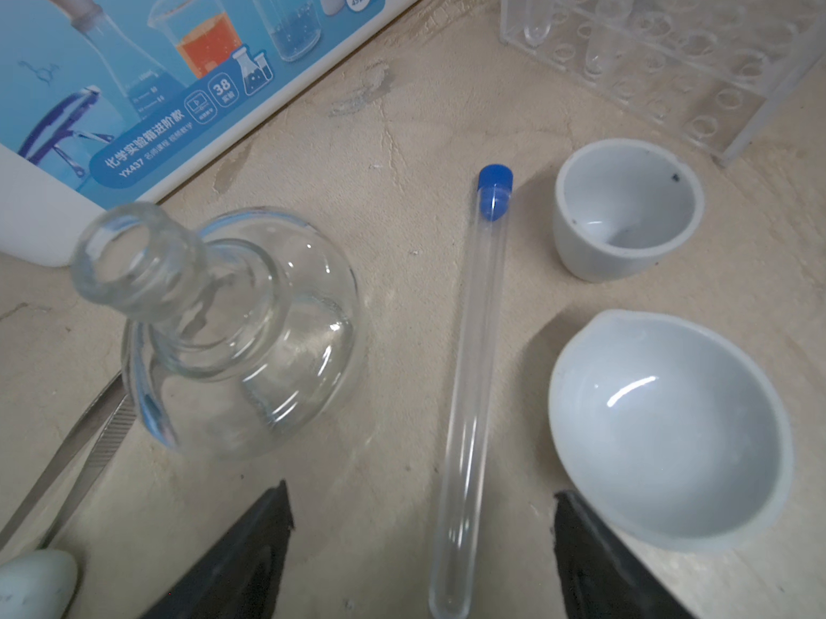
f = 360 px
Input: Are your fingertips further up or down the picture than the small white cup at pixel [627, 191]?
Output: down
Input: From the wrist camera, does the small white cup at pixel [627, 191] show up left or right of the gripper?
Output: right
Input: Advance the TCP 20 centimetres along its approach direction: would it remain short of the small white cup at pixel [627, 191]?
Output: no
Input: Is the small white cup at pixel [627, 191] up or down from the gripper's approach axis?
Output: up
